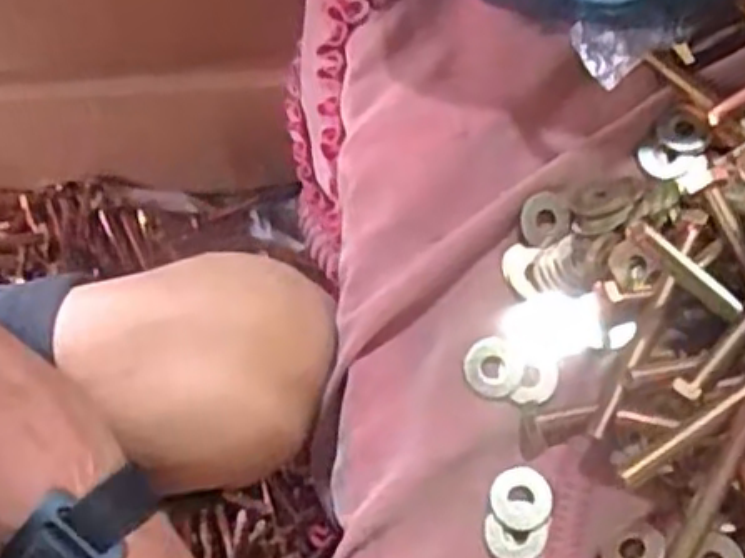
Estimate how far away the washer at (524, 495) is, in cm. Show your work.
Edges: (521, 466), (521, 532)
Physical size ≈ 2.7 cm
Size in the image = 532 - 466 = 66 px
Focal length ≈ 990 px
Distance = focal length · physical size / size in the image = 990 · 2.7 / 66 = 40.5 cm
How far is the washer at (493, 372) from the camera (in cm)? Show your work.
Edges: (493, 336), (493, 400)
Physical size ≈ 2.8 cm
Size in the image = 400 - 336 = 64 px
Distance = focal length · physical size / size in the image = 990 · 2.8 / 64 = 43.3 cm
